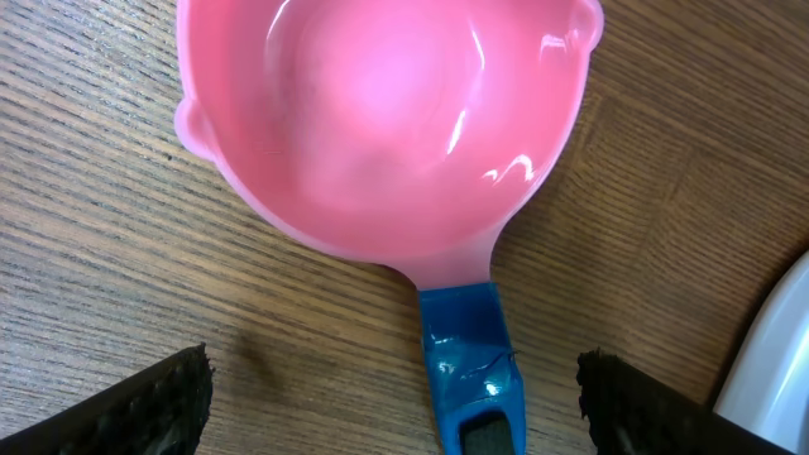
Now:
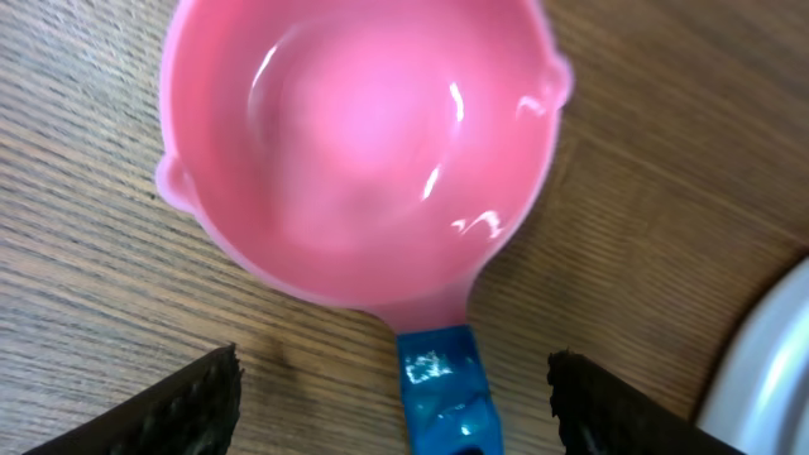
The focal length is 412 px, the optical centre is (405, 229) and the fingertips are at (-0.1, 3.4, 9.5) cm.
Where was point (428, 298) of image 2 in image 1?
[452, 253]
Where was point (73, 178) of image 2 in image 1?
[90, 139]
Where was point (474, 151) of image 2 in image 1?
[497, 104]
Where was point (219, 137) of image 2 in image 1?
[235, 91]
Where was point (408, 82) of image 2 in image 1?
[429, 34]
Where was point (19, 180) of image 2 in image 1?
[37, 140]
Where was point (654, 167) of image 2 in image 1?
[681, 126]
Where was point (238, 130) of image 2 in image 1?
[255, 82]
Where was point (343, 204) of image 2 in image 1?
[360, 166]
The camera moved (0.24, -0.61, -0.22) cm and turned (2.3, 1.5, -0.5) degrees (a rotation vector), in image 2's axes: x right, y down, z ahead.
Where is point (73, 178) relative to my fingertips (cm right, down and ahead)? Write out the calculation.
Same point in image 1: (90, 139)
Lens distortion: small
Without the rotation = (90, 139) rotated by (-2.3, -1.5, 0.5) degrees = (76, 152)
Parallax in y = 152 - 178 = -26 px
Pixels from centre = 152 - 229 = -77 px
Depth = (focal length * move down - pixels from centre * move ahead) / parallax = (412 * (-0.61) - (-77) * (-0.22)) / (-26) = (-251.32 - 16.94) / (-26) = -268.26 / (-26) = 10.3 cm
Right of the camera = (x - centre x) * depth / focal length = (73 - 405) * 10.3 / 412 = -8.3 cm
Down from the camera = (y - centre y) * depth / focal length = (178 - 229) * 10.3 / 412 = -1.3 cm
From the fingertips = (right, down, depth) - fingertips = (-8.3, -1.3, 10.3) - (-0.1, 3.4, 9.5) = (-8.2, -4.7, 0.8) cm
Would the fingertips close on that exact spot? no
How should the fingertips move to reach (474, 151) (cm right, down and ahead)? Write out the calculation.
Same point in image 1: (497, 104)
Lens distortion: small
Without the rotation = (497, 104) rotated by (-2.3, -1.5, 0.5) degrees = (486, 123)
Parallax in y = 123 - 151 = -28 px
Pixels from centre = 123 - 229 = -106 px
Depth = (focal length * move down - pixels from centre * move ahead) / parallax = (412 * (-0.61) - (-106) * (-0.22)) / (-28) = (-251.32 - 23.32) / (-28) = -274.64 / (-28) = 9.8 cm
Right of the camera = (x - centre x) * depth / focal length = (474 - 405) * 9.8 / 412 = 1.6 cm
Down from the camera = (y - centre y) * depth / focal length = (151 - 229) * 9.8 / 412 = -1.9 cm
From the fingertips = (right, down, depth) - fingertips = (1.6, -1.9, 9.8) - (-0.1, 3.4, 9.5) = (1.7, -5.3, 0.3) cm
Would the fingertips close on that exact spot? no
